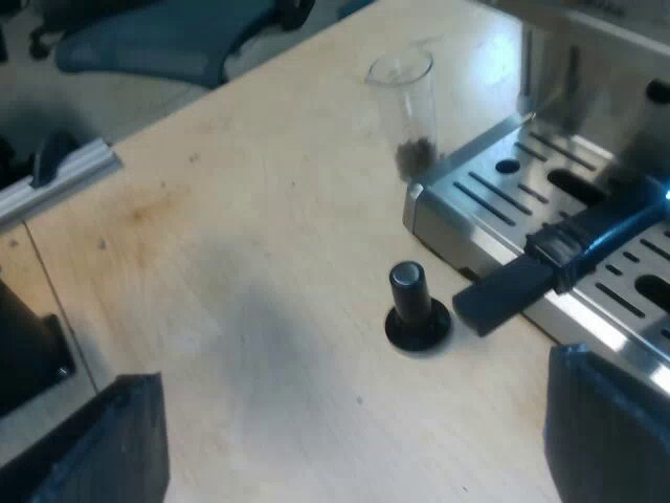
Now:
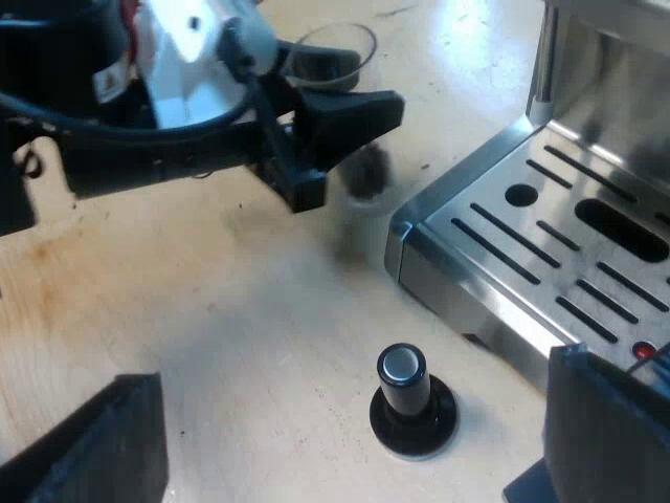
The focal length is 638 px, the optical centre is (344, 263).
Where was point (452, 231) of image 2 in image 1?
[454, 190]
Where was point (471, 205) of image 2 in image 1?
[469, 173]
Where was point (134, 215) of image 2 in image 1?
[210, 190]
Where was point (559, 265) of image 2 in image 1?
[531, 213]
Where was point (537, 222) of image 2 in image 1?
[518, 185]
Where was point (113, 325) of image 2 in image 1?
[192, 267]
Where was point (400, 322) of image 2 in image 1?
hidden
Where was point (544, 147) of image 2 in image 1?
[529, 133]
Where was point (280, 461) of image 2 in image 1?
[315, 358]
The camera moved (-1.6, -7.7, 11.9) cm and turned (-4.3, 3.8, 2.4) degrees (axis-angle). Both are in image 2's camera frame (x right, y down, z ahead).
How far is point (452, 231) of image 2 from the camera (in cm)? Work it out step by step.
Same point in image 1: (454, 190)
Lens distortion: small
Without the rotation = (454, 190) rotated by (4.3, -3.8, -2.4) degrees = (408, 138)
Disparity in y = 138 − 231 = -93 px
Pixels from centre = 138 − 263 = -125 px
Depth = (focal length × move down − pixels from centre × move ahead) ÷ disparity = (638 × (-7.7) − (-125) × 11.9) ÷ (-93) = (-4912.6 − (-1487.5)) ÷ (-93) = -3425.1 ÷ (-93) = 36.8 cm
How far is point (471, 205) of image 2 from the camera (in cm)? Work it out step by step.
Same point in image 1: (469, 173)
Lens distortion: small
Without the rotation = (469, 173) rotated by (4.3, -3.8, -2.4) degrees = (422, 120)
Disparity in y = 120 − 205 = -85 px
Pixels from centre = 120 − 263 = -143 px
Depth = (focal length × move down − pixels from centre × move ahead) ÷ disparity = (638 × (-7.7) − (-143) × 11.9) ÷ (-85) = (-4912.6 − (-1701.7)) ÷ (-85) = -3210.9 ÷ (-85) = 37.8 cm
